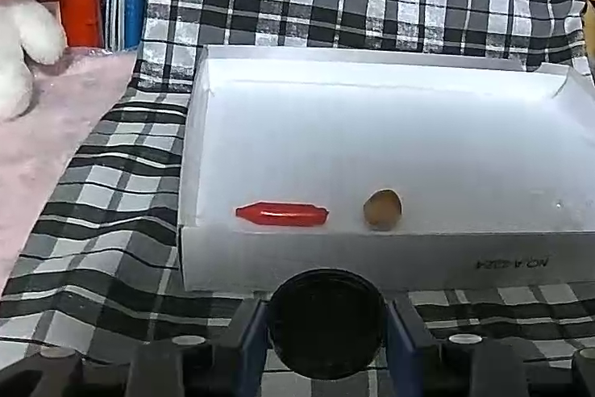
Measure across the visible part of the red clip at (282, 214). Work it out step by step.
Real size ~ 4.7 cm
Edge pixels: (235, 212), (327, 216)
Size in pixels = sqrt((327 - 235)**2 + (216 - 212)**2) = 92 px
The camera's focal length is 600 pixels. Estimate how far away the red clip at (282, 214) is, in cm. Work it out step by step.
Distance = focal length * real size / size in pixels = 600 * 4.7 / 92 = 30.7 cm
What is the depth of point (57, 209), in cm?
29.6
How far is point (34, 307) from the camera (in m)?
0.23
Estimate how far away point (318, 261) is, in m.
0.26
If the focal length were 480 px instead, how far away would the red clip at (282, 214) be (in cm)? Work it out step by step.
Distance = focal length * real size / size in pixels = 480 * 4.7 / 92 = 24.5 cm
